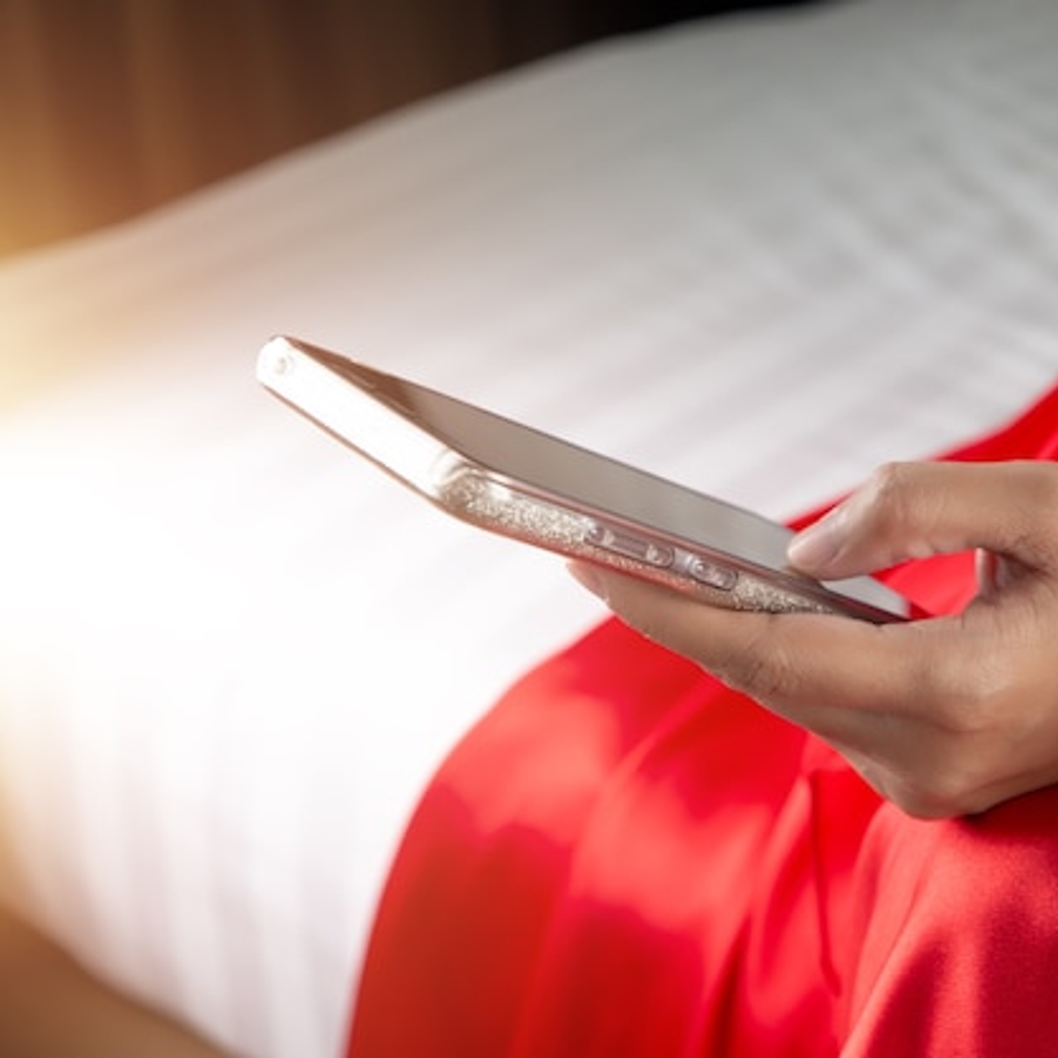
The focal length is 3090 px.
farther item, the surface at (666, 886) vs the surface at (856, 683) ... The surface at (666, 886)
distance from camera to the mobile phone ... 62 centimeters
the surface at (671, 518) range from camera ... 65 centimeters
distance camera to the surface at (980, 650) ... 66 centimeters
